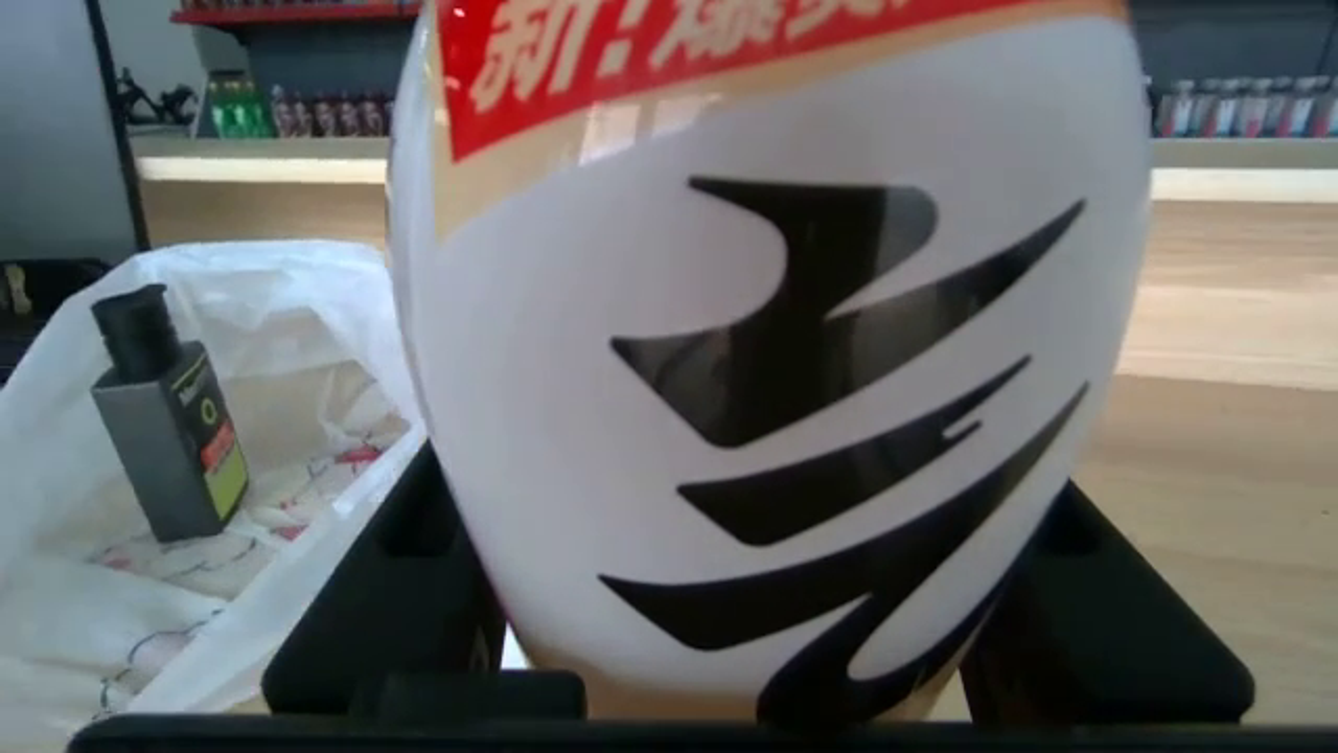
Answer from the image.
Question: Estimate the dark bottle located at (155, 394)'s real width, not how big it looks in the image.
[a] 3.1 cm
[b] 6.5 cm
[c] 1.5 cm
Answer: b

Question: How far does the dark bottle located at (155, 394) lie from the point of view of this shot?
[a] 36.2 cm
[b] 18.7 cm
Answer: a

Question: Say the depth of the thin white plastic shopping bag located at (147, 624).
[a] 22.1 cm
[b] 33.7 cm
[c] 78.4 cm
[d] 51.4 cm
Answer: b

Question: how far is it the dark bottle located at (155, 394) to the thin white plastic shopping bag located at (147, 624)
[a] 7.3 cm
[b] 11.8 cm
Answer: b

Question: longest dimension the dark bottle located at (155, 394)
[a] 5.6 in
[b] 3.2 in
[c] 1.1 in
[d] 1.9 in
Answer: a

